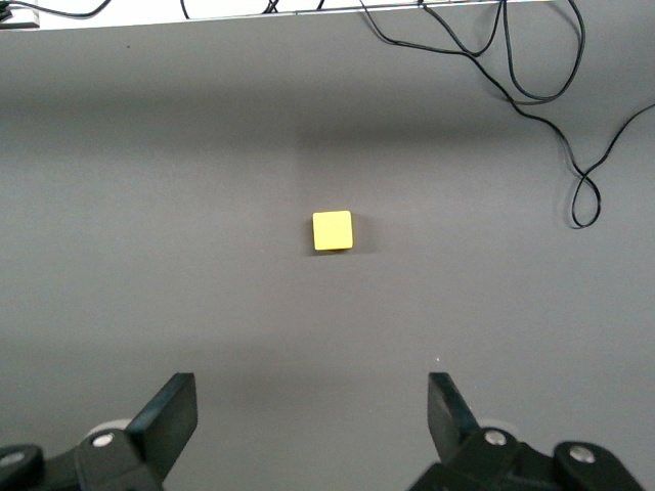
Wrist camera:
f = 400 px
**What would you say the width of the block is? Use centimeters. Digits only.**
5.4

